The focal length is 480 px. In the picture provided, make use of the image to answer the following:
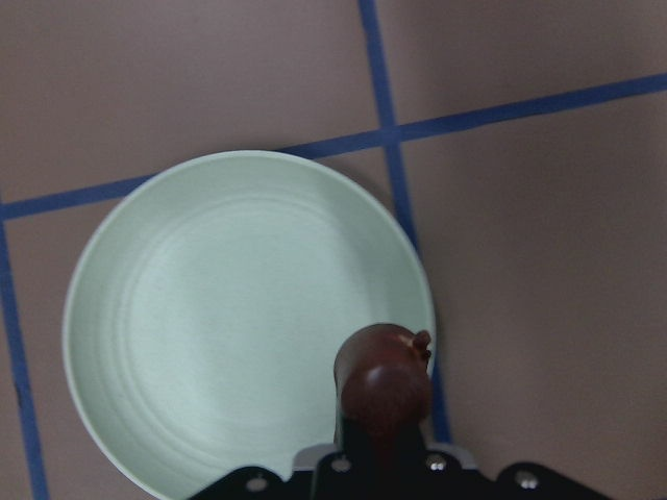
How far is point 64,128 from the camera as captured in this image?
28.9 centimetres

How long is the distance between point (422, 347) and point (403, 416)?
25 mm

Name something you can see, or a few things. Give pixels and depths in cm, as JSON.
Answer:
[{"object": "dark reddish-brown bun", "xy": [384, 385], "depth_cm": 13.7}]

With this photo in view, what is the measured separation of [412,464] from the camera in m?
0.116

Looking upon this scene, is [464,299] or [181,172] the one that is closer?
[181,172]

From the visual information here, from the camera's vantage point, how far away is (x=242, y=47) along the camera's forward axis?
0.934 feet

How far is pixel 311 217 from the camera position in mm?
278

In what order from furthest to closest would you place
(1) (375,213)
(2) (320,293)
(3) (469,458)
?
(2) (320,293) > (1) (375,213) > (3) (469,458)

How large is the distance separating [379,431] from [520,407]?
0.178m

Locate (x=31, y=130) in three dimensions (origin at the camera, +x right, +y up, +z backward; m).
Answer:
(-0.183, 0.073, -0.290)

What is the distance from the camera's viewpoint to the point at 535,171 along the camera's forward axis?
278mm

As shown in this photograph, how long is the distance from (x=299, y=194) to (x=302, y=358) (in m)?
0.095

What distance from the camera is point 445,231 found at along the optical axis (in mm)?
280

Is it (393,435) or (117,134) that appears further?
(117,134)

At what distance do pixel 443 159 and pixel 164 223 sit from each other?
16.4 cm

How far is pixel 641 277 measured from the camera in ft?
0.907

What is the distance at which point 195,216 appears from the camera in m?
0.278

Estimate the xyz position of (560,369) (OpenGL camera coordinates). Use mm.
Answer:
(129, -68, -278)
